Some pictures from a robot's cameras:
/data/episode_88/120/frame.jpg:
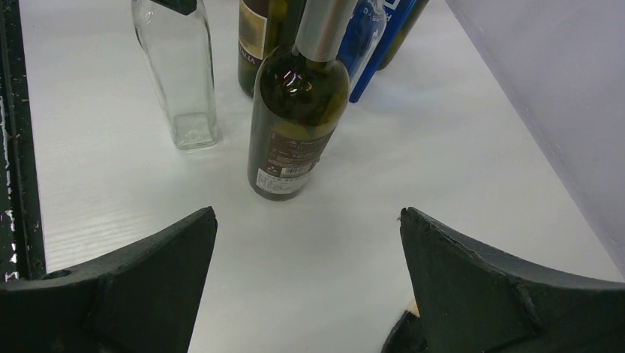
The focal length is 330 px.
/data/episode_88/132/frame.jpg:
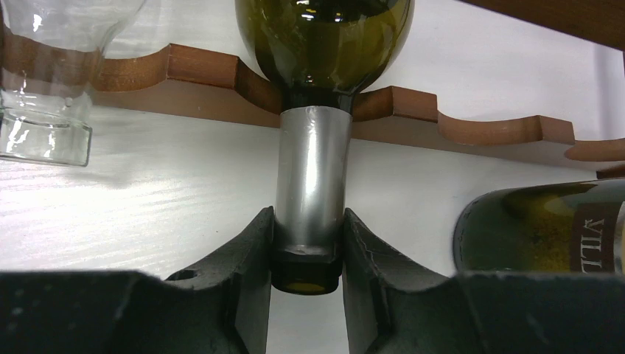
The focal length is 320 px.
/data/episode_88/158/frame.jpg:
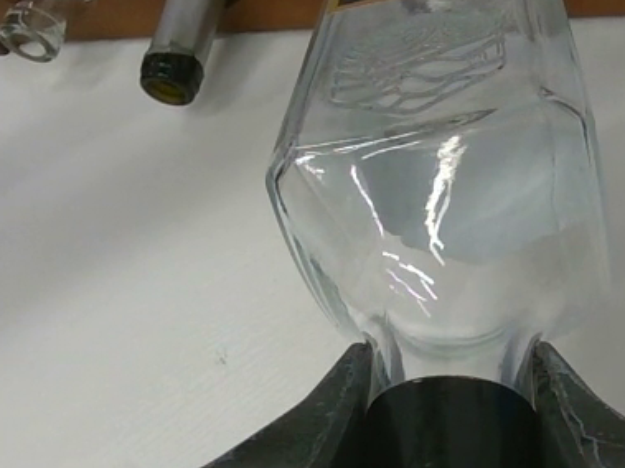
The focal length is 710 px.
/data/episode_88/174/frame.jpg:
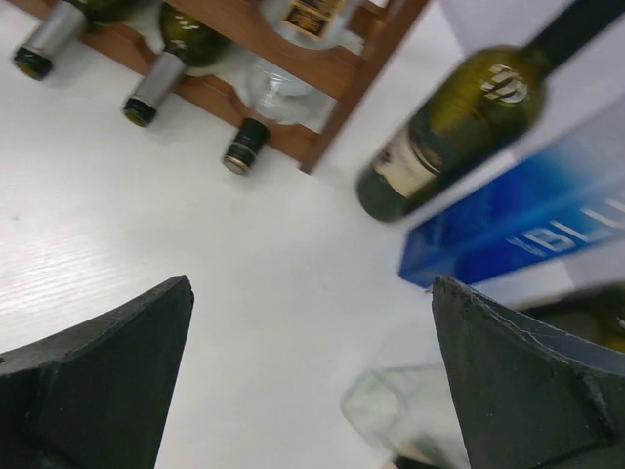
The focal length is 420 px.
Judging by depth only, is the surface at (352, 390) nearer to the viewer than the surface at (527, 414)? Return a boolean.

false

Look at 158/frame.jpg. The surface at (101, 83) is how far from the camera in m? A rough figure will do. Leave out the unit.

0.45

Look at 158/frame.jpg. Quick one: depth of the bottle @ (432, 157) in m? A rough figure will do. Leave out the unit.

0.13

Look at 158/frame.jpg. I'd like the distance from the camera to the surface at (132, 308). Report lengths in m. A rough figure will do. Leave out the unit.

0.35

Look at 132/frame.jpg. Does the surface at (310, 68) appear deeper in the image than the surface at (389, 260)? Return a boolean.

true

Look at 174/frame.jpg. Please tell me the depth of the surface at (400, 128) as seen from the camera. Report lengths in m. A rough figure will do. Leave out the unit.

0.37

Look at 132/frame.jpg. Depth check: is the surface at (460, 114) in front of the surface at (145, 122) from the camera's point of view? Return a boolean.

false

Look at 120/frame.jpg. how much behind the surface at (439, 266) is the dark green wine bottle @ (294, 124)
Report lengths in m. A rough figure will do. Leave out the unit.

0.14

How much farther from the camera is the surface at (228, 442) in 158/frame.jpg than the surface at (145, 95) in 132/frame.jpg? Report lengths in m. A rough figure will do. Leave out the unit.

0.16

